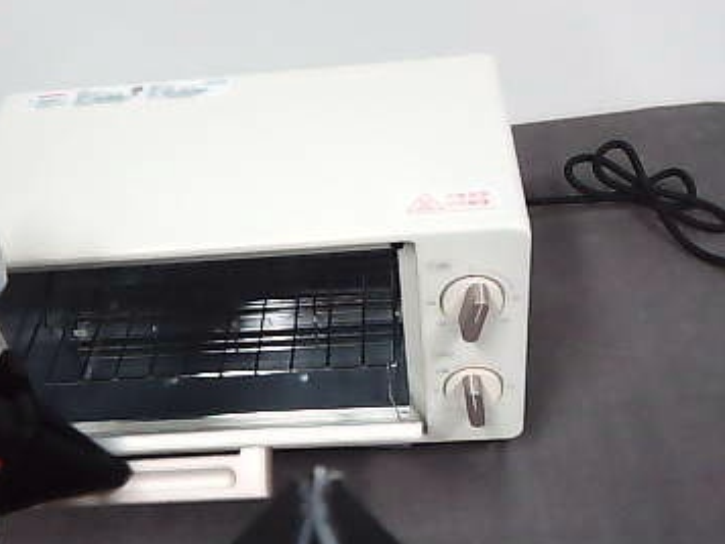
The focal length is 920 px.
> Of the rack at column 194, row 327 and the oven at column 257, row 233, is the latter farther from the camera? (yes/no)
No
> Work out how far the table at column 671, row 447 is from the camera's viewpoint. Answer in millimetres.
630 mm
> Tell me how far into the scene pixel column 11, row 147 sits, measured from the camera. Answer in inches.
24.0 in
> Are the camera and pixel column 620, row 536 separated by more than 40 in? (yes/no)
No
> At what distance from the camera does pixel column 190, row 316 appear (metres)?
0.688 m
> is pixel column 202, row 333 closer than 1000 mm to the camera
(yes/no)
Yes
